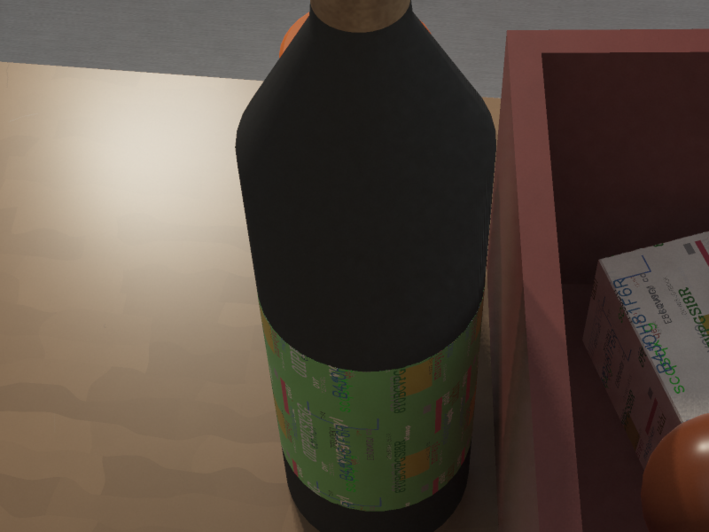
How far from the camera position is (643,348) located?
57.5cm

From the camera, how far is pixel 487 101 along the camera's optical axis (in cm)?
76.5

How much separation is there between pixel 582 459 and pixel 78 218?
305 mm

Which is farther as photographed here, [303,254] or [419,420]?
[419,420]

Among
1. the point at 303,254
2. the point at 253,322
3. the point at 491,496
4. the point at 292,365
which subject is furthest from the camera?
the point at 253,322

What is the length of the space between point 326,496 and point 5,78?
1.199ft

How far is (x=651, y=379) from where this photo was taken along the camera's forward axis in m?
0.574

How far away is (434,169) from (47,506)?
306 mm

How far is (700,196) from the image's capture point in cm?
62.1

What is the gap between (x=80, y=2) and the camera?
2.134m

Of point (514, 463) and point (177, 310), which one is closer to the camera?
point (514, 463)

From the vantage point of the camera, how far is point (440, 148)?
0.408 m

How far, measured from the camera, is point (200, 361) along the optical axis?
2.177ft

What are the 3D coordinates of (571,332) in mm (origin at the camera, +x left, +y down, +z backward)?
(-110, 34, -664)

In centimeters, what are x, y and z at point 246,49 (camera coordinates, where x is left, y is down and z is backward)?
(17.0, -34.2, -205.7)

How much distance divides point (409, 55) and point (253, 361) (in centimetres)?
30.0

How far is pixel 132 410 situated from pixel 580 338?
22.8cm

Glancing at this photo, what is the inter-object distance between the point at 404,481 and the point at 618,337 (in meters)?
0.129

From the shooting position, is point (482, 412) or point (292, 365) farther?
point (482, 412)

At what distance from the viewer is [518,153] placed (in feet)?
1.691

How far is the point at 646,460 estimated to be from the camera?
0.609 m

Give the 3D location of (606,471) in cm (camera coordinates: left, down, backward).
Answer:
(-11.9, 9.7, -61.6)

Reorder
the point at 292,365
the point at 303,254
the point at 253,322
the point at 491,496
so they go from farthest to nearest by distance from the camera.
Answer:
the point at 253,322, the point at 491,496, the point at 292,365, the point at 303,254
